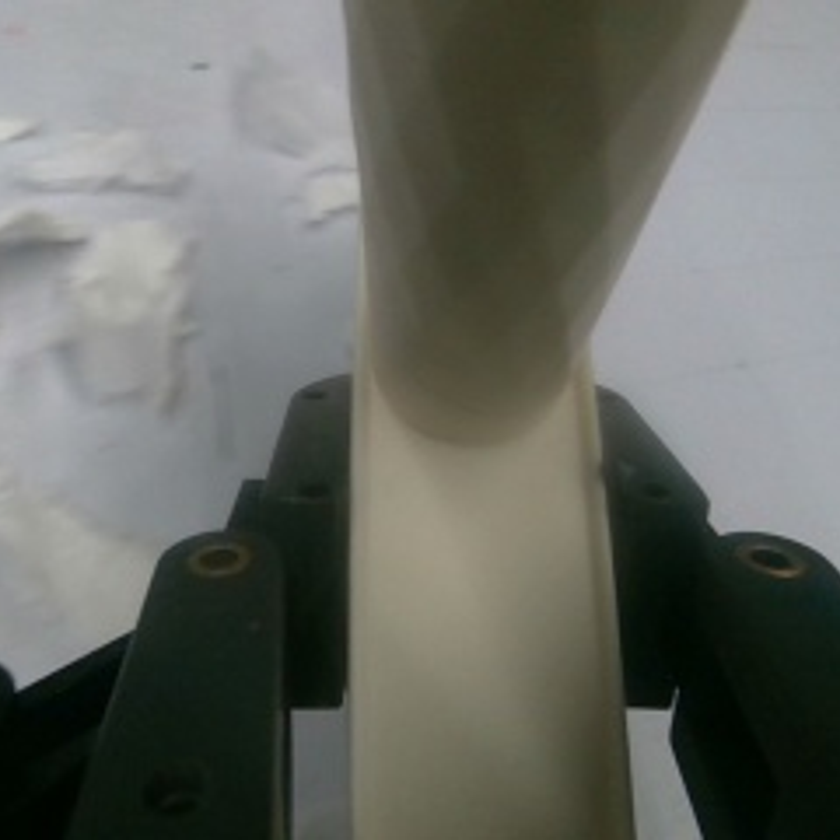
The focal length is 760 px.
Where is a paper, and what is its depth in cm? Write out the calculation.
Location: (131, 281)
Opposite edges: (71, 315), (183, 315)
Size in the image = 183 − 71 = 112 px
Real size ≈ 2.2 cm
Depth = focal length × real size ÷ size in the image = 760 × 2.2 ÷ 112 = 14.9 cm
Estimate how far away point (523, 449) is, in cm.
8.8
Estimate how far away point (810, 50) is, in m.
0.28
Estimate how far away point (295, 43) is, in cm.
20.8
